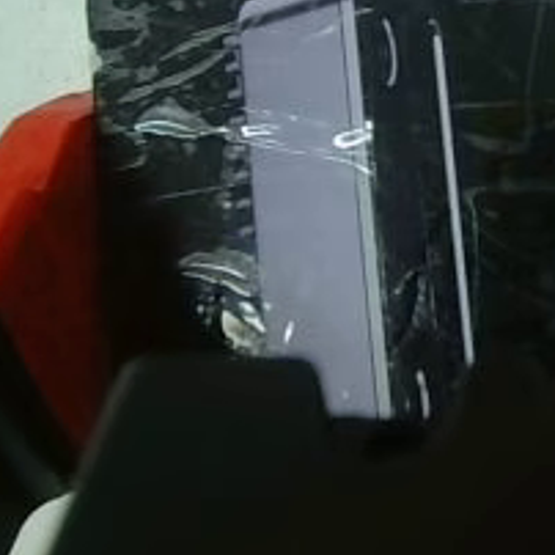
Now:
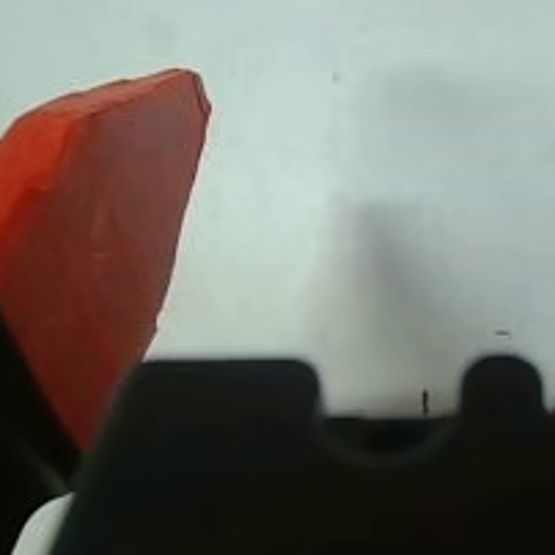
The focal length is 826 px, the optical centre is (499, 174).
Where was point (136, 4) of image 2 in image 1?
out of view
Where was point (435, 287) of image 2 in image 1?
moved
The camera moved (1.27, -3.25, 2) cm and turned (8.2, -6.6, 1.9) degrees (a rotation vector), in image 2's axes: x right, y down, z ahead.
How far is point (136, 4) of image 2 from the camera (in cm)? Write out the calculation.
Same point in image 1: out of view, so can't triangulate
Estimated depth ≈ 14.4 cm
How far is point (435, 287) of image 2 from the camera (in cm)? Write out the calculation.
Same point in image 1: it moved, so can't triangulate
Estimated depth ≈ 11.3 cm
